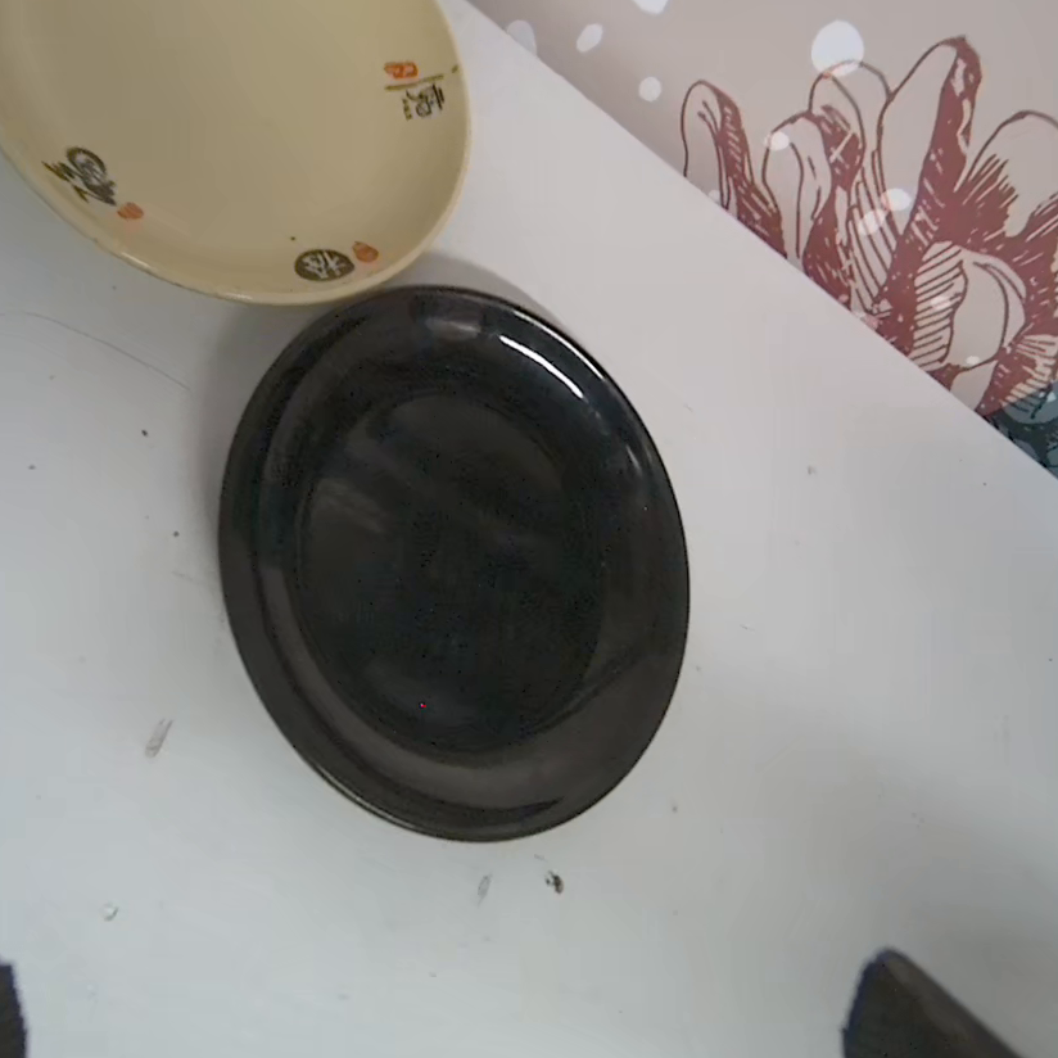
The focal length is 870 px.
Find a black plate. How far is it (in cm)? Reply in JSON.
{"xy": [450, 506], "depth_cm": 26.0}
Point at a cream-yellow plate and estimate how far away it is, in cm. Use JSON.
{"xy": [200, 35], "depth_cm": 26.9}
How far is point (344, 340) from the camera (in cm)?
24.4
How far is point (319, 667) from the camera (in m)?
0.221
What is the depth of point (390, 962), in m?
0.227
